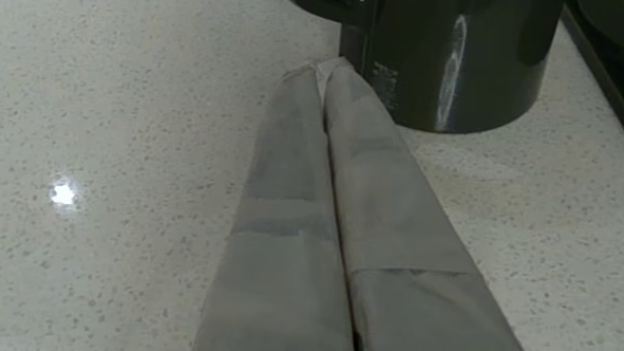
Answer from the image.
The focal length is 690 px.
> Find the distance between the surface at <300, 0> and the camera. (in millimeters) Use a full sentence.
The range from the camera to the surface at <300, 0> is 396 mm.
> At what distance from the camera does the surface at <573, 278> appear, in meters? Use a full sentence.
Along the camera's viewing axis, the surface at <573, 278> is 0.384 m out.
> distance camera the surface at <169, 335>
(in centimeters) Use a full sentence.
Measured from the camera, the surface at <169, 335> is 35.2 cm away.
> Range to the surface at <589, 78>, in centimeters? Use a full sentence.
The surface at <589, 78> lies at roughly 50.3 cm from the camera.
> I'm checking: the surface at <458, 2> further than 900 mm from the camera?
No.
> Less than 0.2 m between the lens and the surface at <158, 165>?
No.
